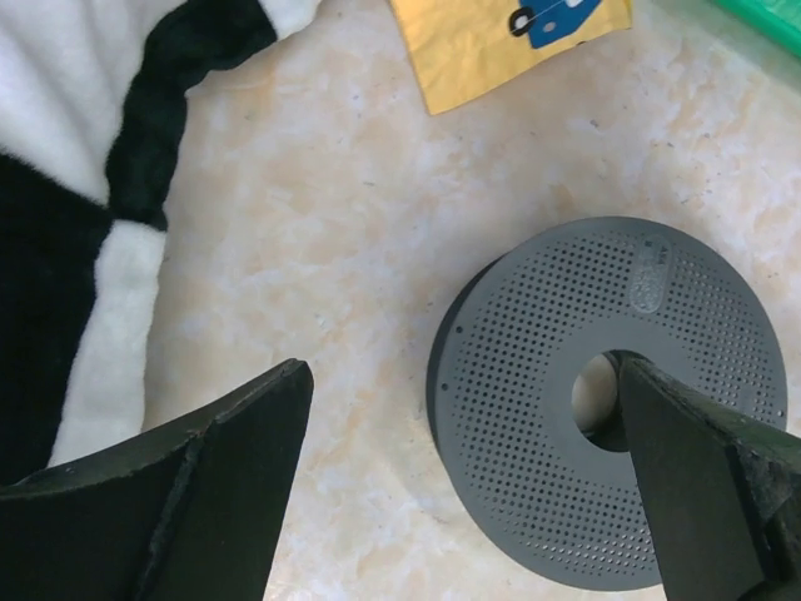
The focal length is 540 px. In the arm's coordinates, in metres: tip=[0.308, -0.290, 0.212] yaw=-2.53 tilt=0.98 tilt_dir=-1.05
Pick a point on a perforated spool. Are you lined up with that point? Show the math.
Perforated spool: pixel (612, 284)
Going straight down, the gripper lands at: (424, 363)
Gap right in the picture ~ 0.097 m
Gap up in the picture ~ 0.043 m
Picture right, in the arm's axes = (cos(yaw), sin(yaw)) = (cos(-2.53), sin(-2.53)) = (-0.819, -0.574)
Picture up, in the arm's axes = (-sin(yaw), cos(yaw)) = (0.574, -0.819)
Move = gap right * picture right + gap up * picture up = 0.097 * (-0.819, -0.574) + 0.043 * (0.574, -0.819) = (-0.055, -0.091) m
Target = tip + move = (0.308, -0.290) + (-0.055, -0.091) = (0.253, -0.381) m
Distance to move = sqrt((-0.055)**2 + (-0.091)**2) = 0.106 m
Lined up (within 0.02 m)? 0.106 >= 0.02, so no
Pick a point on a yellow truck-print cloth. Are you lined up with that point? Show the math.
Yellow truck-print cloth: pixel (479, 40)
Going straight down, the gripper lands at: (424, 363)
Gap right in the picture ~ 0.033 m
Gap up in the picture ~ 0.202 m
Picture right, in the arm's axes = (cos(yaw), sin(yaw)) = (cos(-2.53), sin(-2.53)) = (-0.819, -0.574)
Picture up, in the arm's axes = (-sin(yaw), cos(yaw)) = (0.574, -0.819)
Move = gap right * picture right + gap up * picture up = 0.033 * (-0.819, -0.574) + 0.202 * (0.574, -0.819) = (0.089, -0.184) m
Target = tip + move = (0.308, -0.290) + (0.089, -0.184) = (0.397, -0.474) m
Distance to move = sqrt(0.089**2 + (-0.184)**2) = 0.204 m
Lined up (within 0.02 m)? 0.204 >= 0.02, so no
